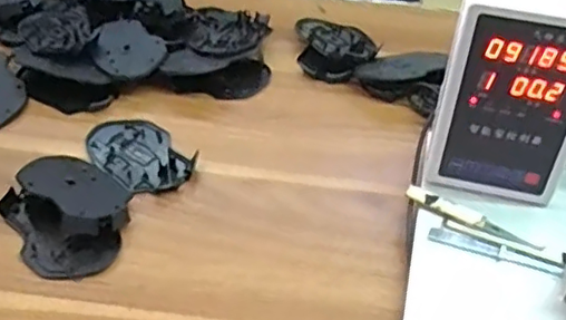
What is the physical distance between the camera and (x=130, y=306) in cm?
52.9

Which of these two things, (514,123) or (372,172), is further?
(372,172)

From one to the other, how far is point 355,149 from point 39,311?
0.32m

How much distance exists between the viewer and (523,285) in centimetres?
51.4

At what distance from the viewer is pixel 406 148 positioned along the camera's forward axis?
667 millimetres

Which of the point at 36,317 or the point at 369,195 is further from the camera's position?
the point at 369,195

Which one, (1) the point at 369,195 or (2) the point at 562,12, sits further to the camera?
(1) the point at 369,195

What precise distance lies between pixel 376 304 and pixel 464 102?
173 millimetres

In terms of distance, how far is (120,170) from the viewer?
62.6 cm

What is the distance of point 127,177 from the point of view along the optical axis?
618 mm

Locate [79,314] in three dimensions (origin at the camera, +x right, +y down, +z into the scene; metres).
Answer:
(-0.153, 0.117, 0.517)

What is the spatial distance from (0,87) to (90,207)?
0.701ft

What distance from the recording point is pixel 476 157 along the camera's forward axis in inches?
22.22

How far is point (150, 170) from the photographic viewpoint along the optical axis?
24.61 inches

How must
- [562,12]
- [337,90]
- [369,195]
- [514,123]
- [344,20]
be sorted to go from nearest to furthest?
[562,12], [514,123], [369,195], [337,90], [344,20]

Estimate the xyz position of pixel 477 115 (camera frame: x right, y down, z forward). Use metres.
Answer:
(0.155, -0.035, 0.540)

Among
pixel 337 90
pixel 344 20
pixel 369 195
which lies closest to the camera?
pixel 369 195

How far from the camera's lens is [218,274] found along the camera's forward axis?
55.5 centimetres

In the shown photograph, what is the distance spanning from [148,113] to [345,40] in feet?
0.79

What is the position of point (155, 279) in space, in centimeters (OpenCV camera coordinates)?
(-10.2, 9.5, 54.6)

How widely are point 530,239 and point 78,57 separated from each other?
18.72 inches

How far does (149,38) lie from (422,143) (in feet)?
1.07

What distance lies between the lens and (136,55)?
721 mm
